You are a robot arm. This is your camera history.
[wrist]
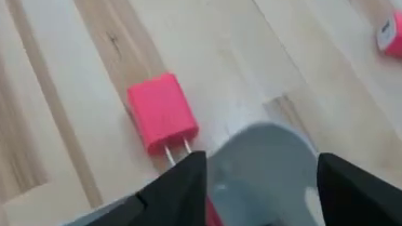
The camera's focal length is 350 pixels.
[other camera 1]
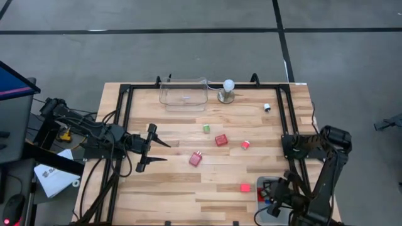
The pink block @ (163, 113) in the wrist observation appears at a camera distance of 21 cm.
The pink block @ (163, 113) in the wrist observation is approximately 3 cm in width.
